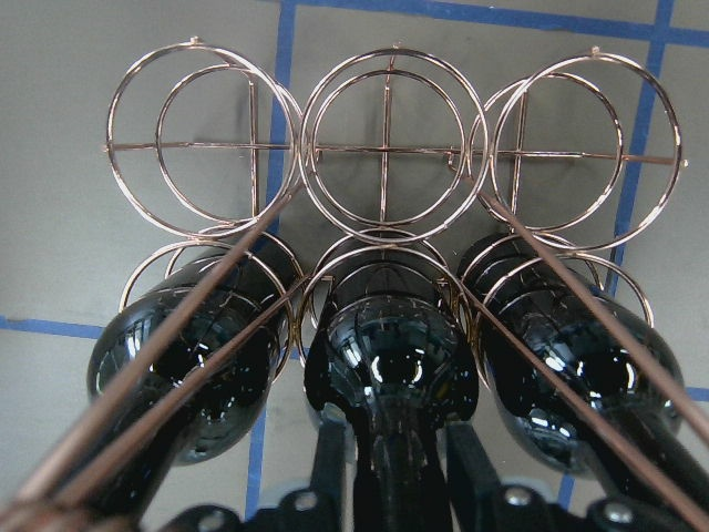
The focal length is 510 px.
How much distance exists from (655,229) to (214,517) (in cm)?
34.1

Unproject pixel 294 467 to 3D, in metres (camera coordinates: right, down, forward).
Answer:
(-0.051, 0.155, 0.388)

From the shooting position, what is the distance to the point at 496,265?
281 millimetres

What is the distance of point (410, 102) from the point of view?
0.331 metres

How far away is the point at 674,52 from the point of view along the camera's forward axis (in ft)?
1.055

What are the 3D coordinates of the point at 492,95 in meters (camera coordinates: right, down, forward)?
(0.084, -0.107, 0.327)

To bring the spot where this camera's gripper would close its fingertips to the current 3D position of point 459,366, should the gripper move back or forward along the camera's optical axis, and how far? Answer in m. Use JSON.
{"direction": "forward", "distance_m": 0.030}

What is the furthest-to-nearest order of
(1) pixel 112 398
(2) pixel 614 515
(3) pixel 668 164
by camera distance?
1. (3) pixel 668 164
2. (1) pixel 112 398
3. (2) pixel 614 515

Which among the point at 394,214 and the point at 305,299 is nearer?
the point at 305,299

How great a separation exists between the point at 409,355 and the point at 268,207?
0.171 m

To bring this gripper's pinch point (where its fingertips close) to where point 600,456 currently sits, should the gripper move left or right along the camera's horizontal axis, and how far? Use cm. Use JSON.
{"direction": "right", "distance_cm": 6.8}

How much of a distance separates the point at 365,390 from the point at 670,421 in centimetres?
10.4

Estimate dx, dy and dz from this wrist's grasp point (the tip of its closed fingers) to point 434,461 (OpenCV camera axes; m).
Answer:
(0.010, -0.004, -0.016)

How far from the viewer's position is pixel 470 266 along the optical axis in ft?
1.023

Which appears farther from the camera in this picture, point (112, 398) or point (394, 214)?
point (394, 214)

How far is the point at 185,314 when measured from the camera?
19.1cm

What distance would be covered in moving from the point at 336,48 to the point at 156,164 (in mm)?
141

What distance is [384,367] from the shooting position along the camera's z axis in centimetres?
18.0

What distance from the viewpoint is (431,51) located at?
1.063ft

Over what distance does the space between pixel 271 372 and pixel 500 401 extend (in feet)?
0.324

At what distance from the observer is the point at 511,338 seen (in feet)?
0.701

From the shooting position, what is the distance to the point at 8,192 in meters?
0.350

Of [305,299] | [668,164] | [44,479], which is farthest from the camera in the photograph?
[668,164]

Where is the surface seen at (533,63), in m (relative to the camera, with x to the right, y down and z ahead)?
(0.110, -0.127, 0.325)

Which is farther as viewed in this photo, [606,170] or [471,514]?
[606,170]

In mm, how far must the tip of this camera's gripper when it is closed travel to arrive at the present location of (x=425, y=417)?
15

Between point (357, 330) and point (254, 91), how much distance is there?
204mm
